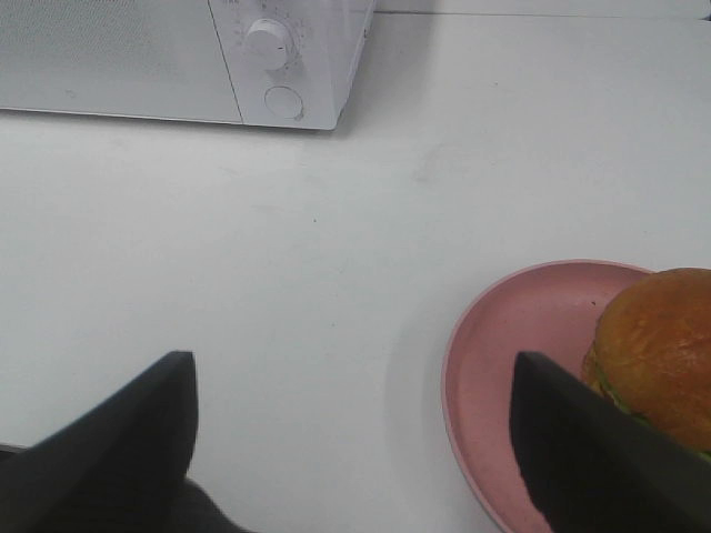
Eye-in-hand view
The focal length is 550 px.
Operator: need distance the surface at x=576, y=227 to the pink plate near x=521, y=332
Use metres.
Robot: I'd say 0.116 metres.
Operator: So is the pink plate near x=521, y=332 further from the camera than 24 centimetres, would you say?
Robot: Yes
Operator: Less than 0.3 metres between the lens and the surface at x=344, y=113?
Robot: No
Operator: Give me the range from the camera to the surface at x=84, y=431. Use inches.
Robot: 3.3 inches or so.
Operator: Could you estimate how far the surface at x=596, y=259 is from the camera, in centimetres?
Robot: Its depth is about 43.3 centimetres.
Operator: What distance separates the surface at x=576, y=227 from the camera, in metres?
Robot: I'd estimate 0.454 metres.
